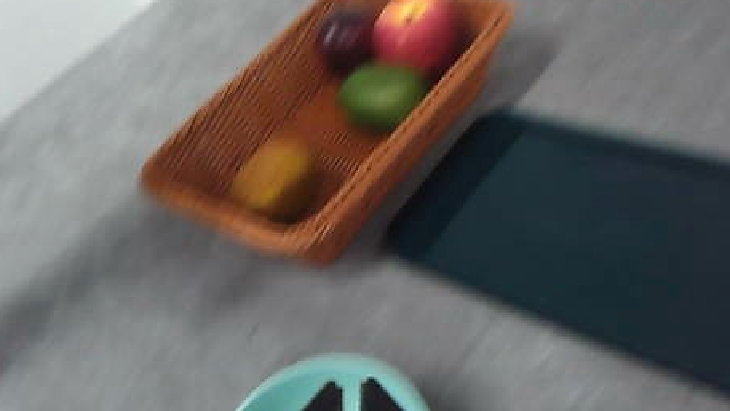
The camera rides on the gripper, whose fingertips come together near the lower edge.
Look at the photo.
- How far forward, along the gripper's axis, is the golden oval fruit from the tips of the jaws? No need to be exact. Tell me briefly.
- 393 mm along the approach axis.
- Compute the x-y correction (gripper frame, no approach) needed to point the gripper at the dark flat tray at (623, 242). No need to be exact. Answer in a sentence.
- Shift 172 mm right and 98 mm down.
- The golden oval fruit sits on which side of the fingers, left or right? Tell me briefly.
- From what I can see, left.
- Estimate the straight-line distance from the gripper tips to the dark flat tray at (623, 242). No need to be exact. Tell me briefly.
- Around 372 mm to the dark flat tray.
